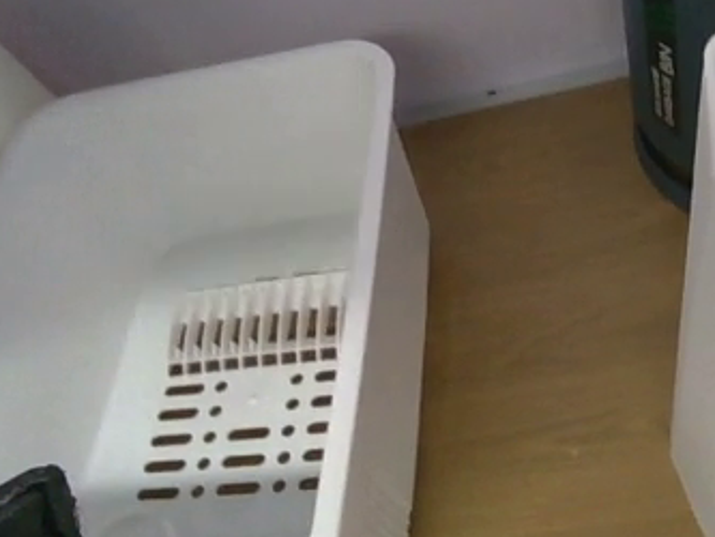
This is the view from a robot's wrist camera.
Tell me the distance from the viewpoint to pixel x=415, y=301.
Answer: 544 mm.
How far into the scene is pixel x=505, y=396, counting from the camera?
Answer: 543 mm.
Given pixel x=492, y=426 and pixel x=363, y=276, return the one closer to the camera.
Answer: Pixel x=363, y=276.
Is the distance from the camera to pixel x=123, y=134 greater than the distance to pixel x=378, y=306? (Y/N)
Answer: Y.
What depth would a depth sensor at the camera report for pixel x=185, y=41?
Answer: 690 mm.
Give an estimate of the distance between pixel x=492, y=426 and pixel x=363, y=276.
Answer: 171 mm.
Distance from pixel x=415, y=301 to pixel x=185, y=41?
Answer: 304 mm.
